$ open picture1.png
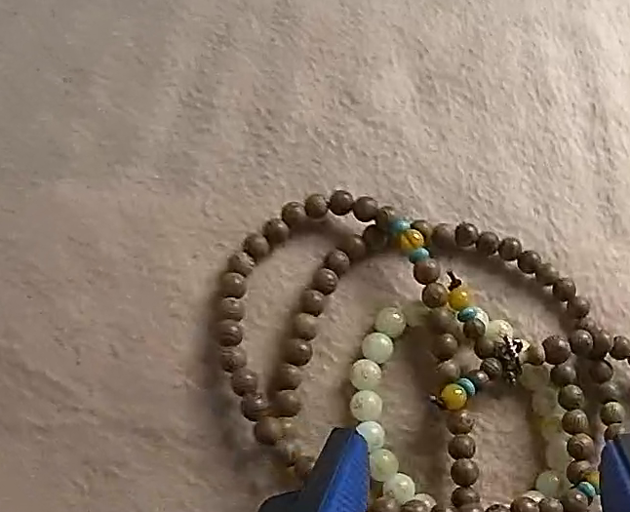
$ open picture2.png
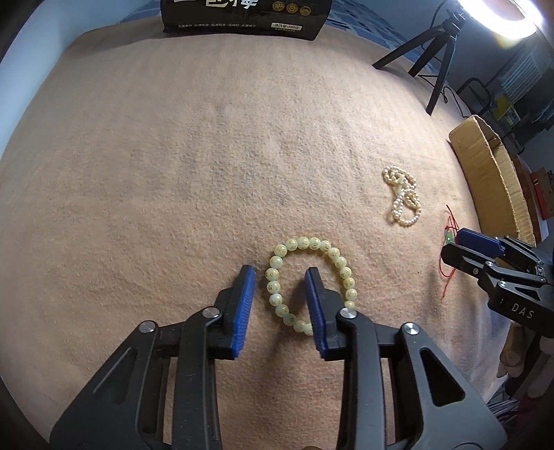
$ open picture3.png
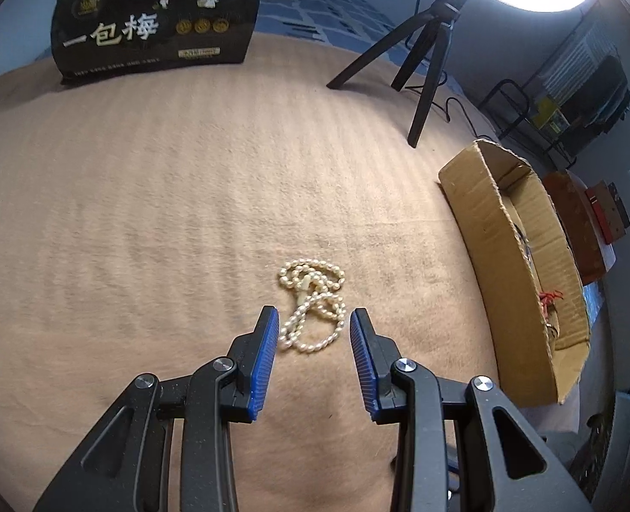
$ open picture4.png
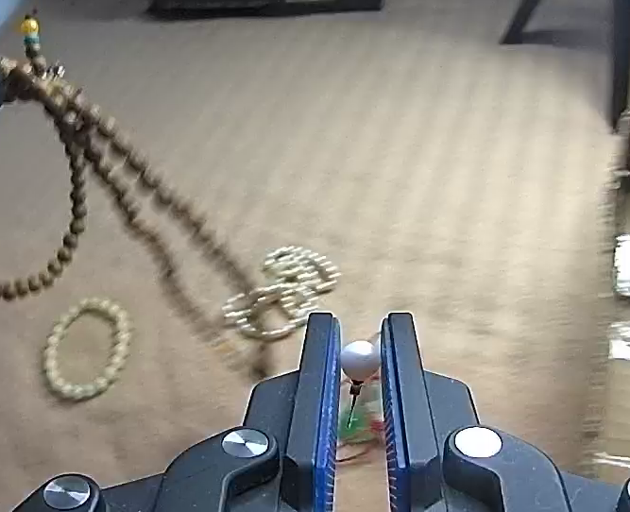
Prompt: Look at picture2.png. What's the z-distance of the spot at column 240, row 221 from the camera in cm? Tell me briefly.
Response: Roughly 12.8 cm.

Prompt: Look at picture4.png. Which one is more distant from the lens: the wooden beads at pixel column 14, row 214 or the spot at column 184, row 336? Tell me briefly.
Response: The wooden beads at pixel column 14, row 214 is further.

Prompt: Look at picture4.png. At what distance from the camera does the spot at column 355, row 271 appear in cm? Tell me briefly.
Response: Estimated at 30.4 cm.

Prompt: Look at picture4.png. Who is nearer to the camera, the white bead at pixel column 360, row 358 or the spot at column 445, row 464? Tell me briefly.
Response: Pretty sure it's the spot at column 445, row 464.

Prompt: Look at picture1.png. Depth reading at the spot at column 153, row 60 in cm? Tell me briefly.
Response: Somewhere near 18.0 cm.

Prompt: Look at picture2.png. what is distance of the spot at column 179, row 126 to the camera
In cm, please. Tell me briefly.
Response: Depth: 14.1 cm.

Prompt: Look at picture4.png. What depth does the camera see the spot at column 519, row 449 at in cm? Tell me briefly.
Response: Depth: 7.9 cm.

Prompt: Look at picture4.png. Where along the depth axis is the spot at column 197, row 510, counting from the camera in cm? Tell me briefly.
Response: About 7.0 cm from the camera.

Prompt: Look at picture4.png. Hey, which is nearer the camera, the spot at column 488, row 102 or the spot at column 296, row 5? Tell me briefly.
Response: The nearer one is the spot at column 488, row 102.

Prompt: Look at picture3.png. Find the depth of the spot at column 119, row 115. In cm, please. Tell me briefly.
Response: 16.1 cm from the camera.

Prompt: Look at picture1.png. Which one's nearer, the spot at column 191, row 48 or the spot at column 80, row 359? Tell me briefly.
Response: The spot at column 80, row 359, by the look of it.

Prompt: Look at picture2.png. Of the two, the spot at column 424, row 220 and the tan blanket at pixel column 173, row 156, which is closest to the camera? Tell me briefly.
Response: It's the tan blanket at pixel column 173, row 156.

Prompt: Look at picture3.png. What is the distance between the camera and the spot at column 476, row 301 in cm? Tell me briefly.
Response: 20.4 cm.

